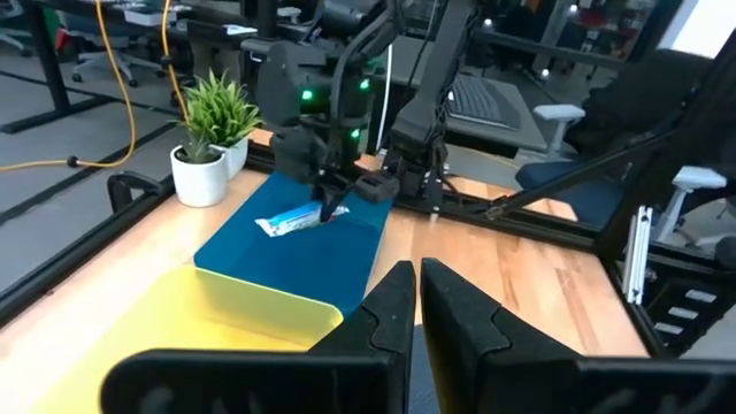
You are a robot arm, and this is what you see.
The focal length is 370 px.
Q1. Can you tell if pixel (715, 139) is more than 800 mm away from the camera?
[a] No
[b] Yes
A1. b

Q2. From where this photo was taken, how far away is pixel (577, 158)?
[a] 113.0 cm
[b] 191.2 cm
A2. b

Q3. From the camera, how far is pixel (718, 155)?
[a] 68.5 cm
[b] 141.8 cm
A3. b

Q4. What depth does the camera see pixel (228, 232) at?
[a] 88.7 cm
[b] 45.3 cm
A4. b

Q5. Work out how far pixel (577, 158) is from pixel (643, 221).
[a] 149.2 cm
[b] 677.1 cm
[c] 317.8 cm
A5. a

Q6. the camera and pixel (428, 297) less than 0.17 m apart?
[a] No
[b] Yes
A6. b

